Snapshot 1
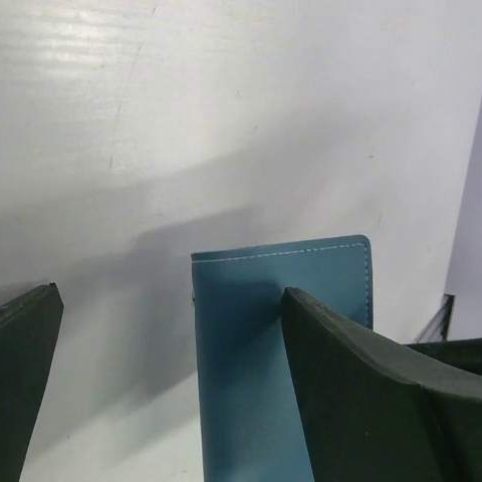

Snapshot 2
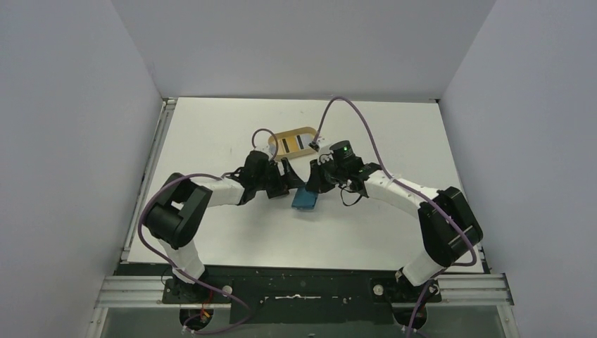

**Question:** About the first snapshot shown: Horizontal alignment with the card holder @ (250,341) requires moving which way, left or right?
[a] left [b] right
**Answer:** [b]

